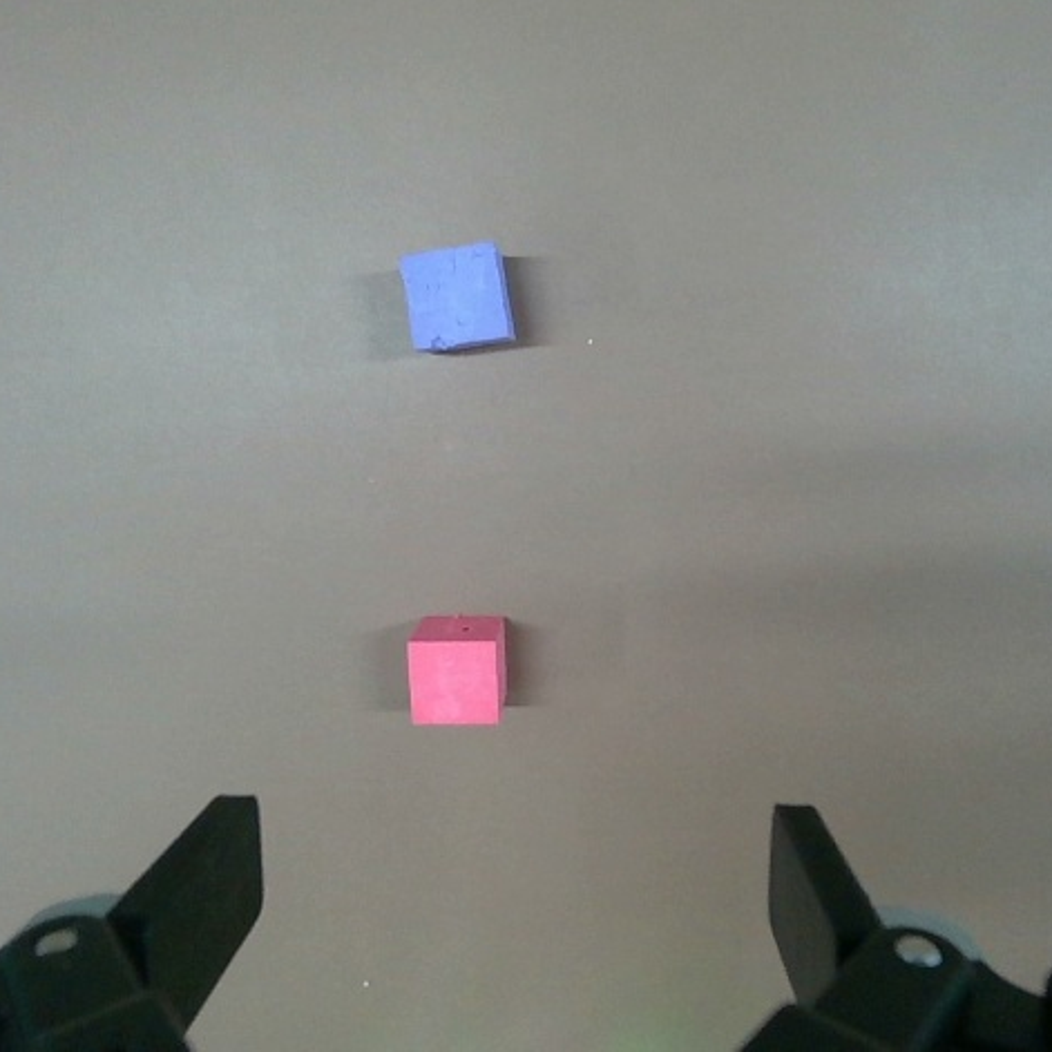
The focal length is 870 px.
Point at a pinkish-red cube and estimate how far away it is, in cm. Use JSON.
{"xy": [454, 651], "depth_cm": 59.0}
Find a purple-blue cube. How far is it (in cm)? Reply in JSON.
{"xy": [458, 302], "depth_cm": 53.9}
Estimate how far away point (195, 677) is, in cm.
64.4
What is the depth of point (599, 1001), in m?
0.691
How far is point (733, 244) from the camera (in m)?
0.587
